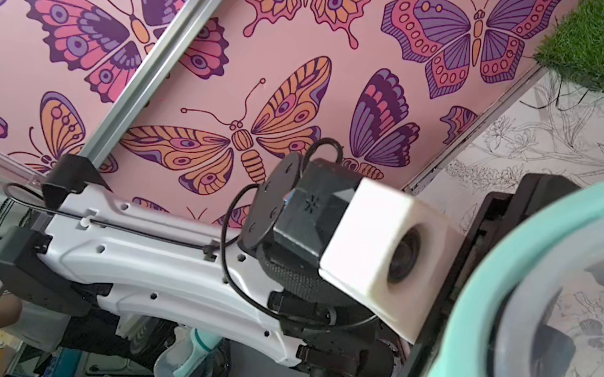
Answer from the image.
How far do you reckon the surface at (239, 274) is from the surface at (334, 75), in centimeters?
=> 41.1
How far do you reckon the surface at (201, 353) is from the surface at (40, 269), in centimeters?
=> 54.8
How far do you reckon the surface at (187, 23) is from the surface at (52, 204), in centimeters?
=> 32.6
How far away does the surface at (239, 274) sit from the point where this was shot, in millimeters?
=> 288
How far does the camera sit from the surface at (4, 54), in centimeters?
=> 59.5
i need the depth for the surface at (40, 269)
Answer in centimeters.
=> 33.9
